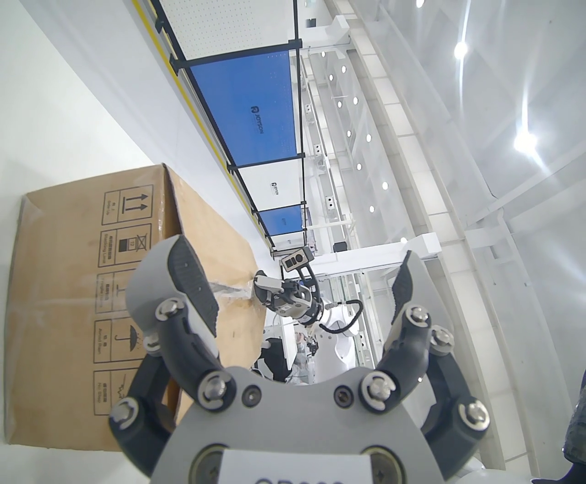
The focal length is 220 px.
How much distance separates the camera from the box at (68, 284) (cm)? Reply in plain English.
The depth of the box at (68, 284) is 17 cm.
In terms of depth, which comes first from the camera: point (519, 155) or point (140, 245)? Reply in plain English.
Looking at point (519, 155) and point (140, 245), the camera sits closer to point (140, 245).
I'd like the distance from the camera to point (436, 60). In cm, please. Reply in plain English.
The z-distance from the camera to point (436, 60) is 433 cm.
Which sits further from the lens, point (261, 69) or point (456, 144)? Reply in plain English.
As for point (456, 144) and point (261, 69), the farther away is point (456, 144).
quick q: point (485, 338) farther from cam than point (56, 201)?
Yes.
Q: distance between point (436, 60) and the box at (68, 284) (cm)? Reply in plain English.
Between point (436, 60) and the box at (68, 284), the distance is 649 cm.
